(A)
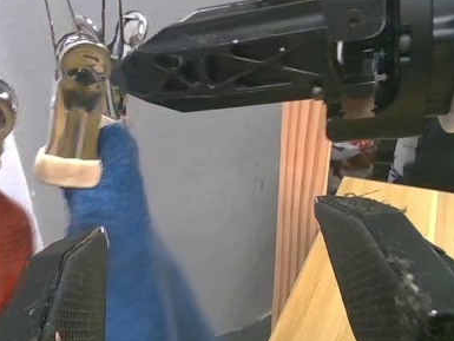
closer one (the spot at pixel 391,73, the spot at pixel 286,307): spot at pixel 391,73
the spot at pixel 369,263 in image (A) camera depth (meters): 0.079
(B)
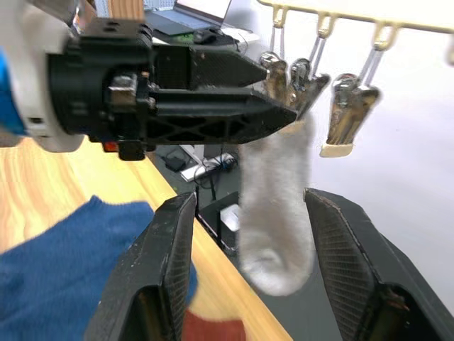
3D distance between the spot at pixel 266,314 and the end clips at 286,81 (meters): 0.220
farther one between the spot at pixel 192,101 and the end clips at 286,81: end clips at 286,81
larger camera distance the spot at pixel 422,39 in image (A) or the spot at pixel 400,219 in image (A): spot at pixel 422,39 in image (A)
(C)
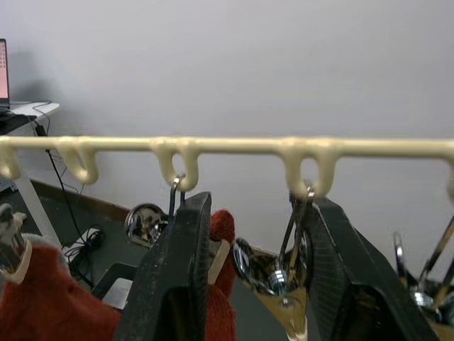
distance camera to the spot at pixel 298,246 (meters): 0.090
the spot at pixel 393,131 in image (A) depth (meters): 0.141
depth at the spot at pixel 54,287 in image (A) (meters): 0.072
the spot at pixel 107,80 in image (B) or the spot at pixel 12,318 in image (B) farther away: spot at pixel 12,318 in image (B)
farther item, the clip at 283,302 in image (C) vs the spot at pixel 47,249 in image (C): spot at pixel 47,249 in image (C)
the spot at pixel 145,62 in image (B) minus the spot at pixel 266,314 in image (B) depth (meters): -0.153
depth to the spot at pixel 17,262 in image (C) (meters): 0.135
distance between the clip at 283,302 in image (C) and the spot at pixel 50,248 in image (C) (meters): 0.128
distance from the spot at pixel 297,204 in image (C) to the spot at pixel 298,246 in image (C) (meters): 0.014
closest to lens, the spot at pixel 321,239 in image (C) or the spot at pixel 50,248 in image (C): spot at pixel 321,239 in image (C)
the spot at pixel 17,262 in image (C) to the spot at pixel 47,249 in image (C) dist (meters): 0.015
